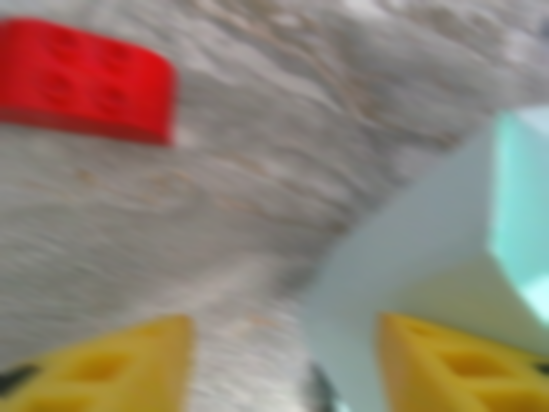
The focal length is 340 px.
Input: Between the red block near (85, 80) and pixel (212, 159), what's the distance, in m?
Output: roughly 0.057 meters
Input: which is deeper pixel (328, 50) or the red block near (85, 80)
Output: The farther one is pixel (328, 50).
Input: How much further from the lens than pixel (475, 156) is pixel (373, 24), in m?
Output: The gap is 0.124 meters.
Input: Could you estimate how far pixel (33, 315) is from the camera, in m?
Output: Approximately 0.117 meters.
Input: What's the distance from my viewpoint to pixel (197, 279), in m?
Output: About 0.143 meters from the camera.
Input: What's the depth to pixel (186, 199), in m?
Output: Maybe 0.146 meters.
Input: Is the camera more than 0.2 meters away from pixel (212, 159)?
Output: no
